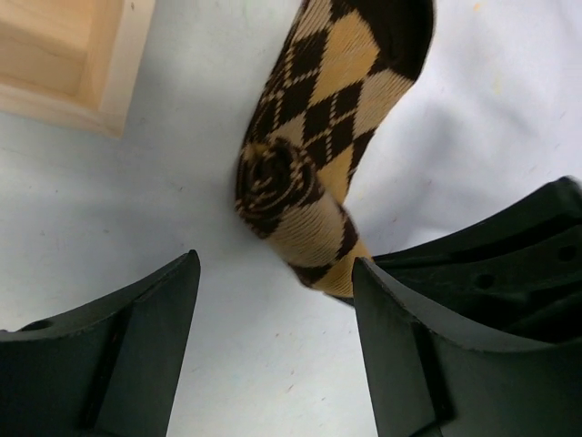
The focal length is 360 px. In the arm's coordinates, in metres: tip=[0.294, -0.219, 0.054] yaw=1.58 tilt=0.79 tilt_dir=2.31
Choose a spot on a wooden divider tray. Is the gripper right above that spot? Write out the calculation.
Wooden divider tray: pixel (71, 52)
Going straight down, the gripper lands at: (227, 229)
Error right in the image ≈ -0.055 m
Error up in the image ≈ 0.081 m
Image right, in the arm's axes = (cos(yaw), sin(yaw)) = (cos(1.58), sin(1.58)) = (-0.009, 1.000)
Image up, in the arm's axes = (-sin(yaw), cos(yaw)) = (-1.000, -0.009)
Move = error right * image right + error up * image up = -0.055 * (-0.009, 1.000) + 0.081 * (-1.000, -0.009) = (-0.081, -0.056) m
Goal = tip + move = (0.294, -0.219) + (-0.081, -0.056) = (0.213, -0.275) m
Length of the move = sqrt((-0.081)^2 + (-0.056)^2) = 0.098 m
Lined up (within 0.02 m)? 0.098 >= 0.02, so no
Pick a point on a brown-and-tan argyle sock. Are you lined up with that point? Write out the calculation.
Brown-and-tan argyle sock: pixel (352, 56)
Going straight down, the gripper lands at: (227, 229)
Error right in the image ≈ 0.067 m
Error up in the image ≈ 0.082 m
Image right, in the arm's axes = (cos(yaw), sin(yaw)) = (cos(1.58), sin(1.58)) = (-0.009, 1.000)
Image up, in the arm's axes = (-sin(yaw), cos(yaw)) = (-1.000, -0.009)
Move = error right * image right + error up * image up = 0.067 * (-0.009, 1.000) + 0.082 * (-1.000, -0.009) = (-0.083, 0.066) m
Goal = tip + move = (0.294, -0.219) + (-0.083, 0.066) = (0.211, -0.153) m
Length of the move = sqrt((-0.083)^2 + 0.066^2) = 0.106 m
Lined up (within 0.02 m)? 0.106 >= 0.02, so no
